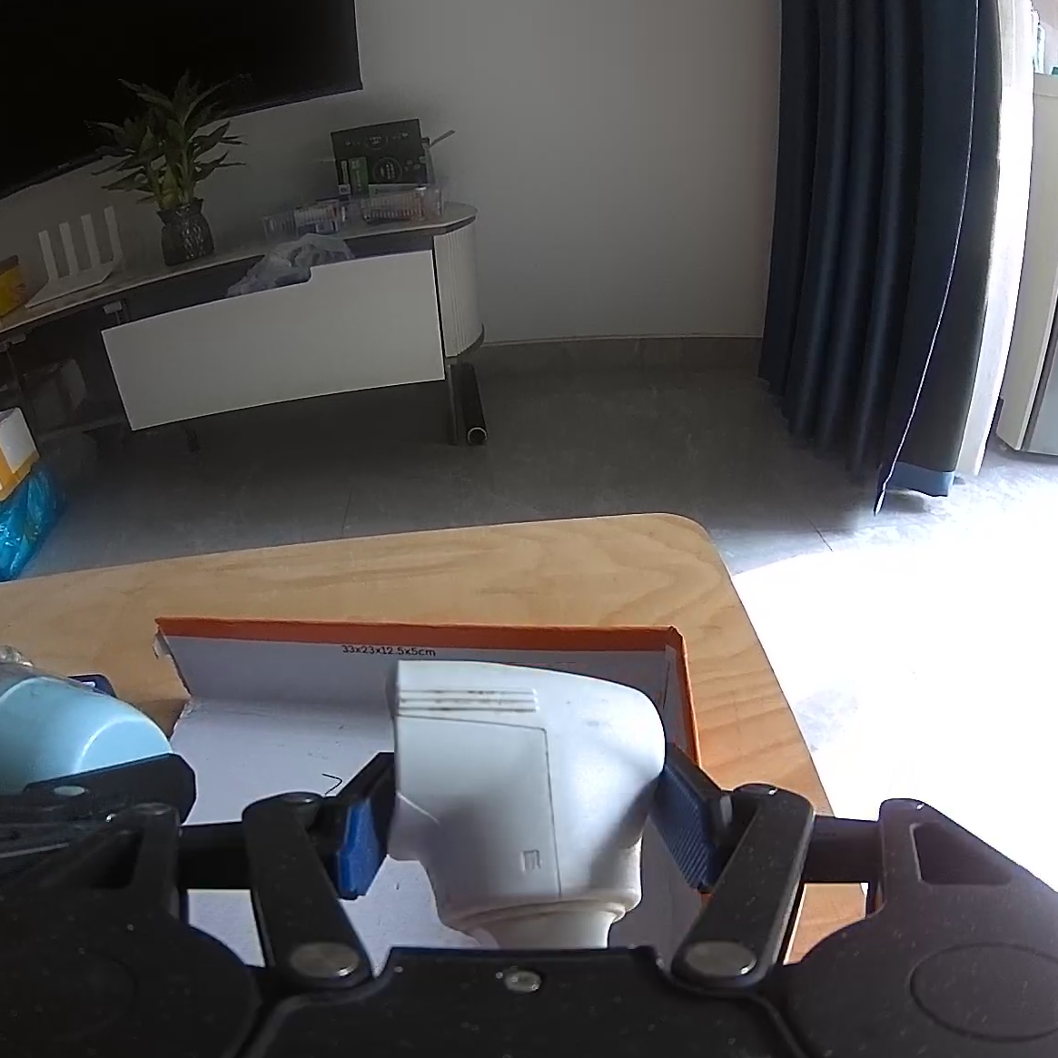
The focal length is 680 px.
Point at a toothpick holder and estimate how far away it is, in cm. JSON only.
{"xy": [55, 737], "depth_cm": 12.7}
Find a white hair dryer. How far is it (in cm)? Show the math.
Location: (528, 783)
Edge pixels: (394, 801), (650, 811)
Apparent span = sqrt((650 - 394)**2 + (811 - 801)**2) = 256 px
Actual span ~ 4.4 cm
Distance = focal length * actual span / apparent span = 680 * 4.4 / 256 = 11.7 cm
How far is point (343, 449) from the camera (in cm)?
131.6
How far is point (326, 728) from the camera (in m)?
0.282
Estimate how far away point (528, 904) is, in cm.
10.1
